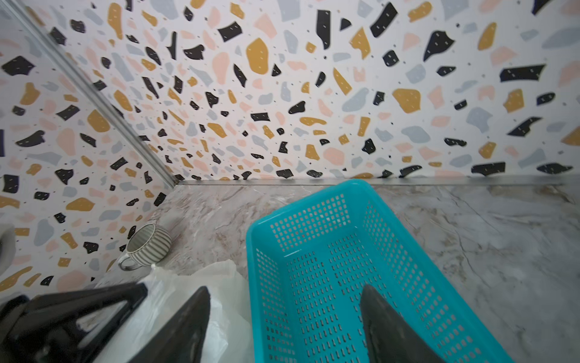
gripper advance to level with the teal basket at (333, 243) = 27.4 cm
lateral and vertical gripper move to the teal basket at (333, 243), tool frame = right 10.8 cm, then down 22.8 cm
